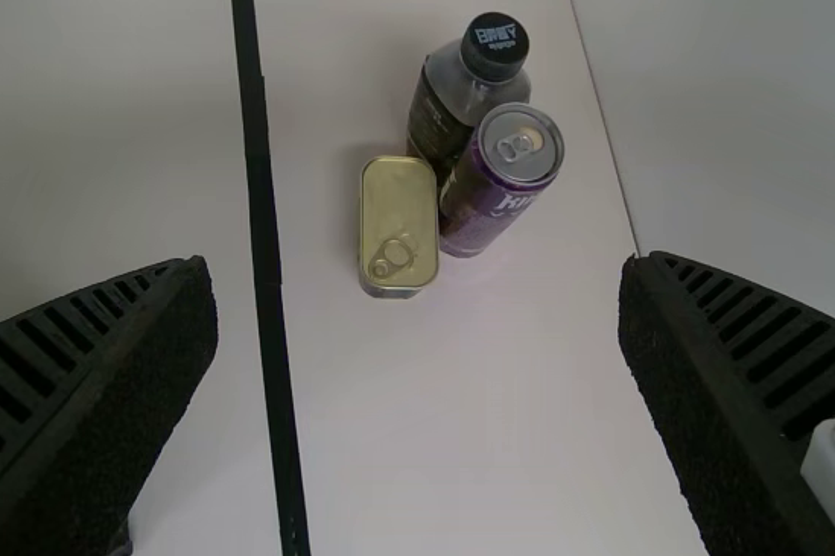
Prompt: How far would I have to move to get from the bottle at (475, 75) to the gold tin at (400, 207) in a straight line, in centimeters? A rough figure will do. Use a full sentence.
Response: A straight line from the bottle at (475, 75) to the gold tin at (400, 207) would be 12 cm long.

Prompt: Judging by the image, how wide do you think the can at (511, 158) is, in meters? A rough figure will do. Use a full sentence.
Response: The can at (511, 158) is roughly 0.05 m across.

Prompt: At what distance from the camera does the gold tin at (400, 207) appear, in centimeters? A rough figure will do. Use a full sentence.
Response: Relative to the camera, the gold tin at (400, 207) sits at a depth of 44 cm.

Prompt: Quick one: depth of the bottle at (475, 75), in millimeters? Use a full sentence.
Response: The z-distance from the camera to the bottle at (475, 75) is 369 mm.

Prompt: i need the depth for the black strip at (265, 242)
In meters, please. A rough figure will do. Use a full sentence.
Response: Measured from the camera, the black strip at (265, 242) is 0.45 m away.

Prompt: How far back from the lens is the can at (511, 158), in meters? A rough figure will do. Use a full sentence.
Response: Looking through the camera, the can at (511, 158) is about 0.35 m away.

